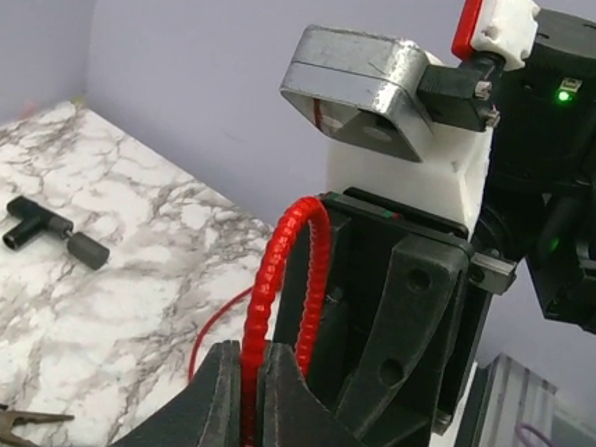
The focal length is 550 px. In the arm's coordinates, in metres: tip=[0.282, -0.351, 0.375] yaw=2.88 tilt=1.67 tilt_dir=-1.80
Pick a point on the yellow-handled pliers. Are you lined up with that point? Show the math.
Yellow-handled pliers: pixel (2, 417)
Where the gripper would land if it went straight down: below the picture
Offset right in the picture ≈ -0.119 m
Offset up in the picture ≈ 0.163 m
Picture right, in the arm's axes = (cos(yaw), sin(yaw)) = (cos(2.88), sin(2.88)) = (-0.966, 0.259)
Picture up, in the arm's axes = (-sin(yaw), cos(yaw)) = (-0.259, -0.966)
Move = offset right · picture right + offset up · picture up = -0.119 · (-0.966, 0.259) + 0.163 · (-0.259, -0.966) = (0.073, -0.188) m
New position = tip + move = (0.282, -0.351) + (0.073, -0.188) = (0.355, -0.539) m
Length of the move = √(0.073² + (-0.188)²) = 0.202 m
Lined up (within 0.02 m)? 0.202 ≥ 0.02, so no
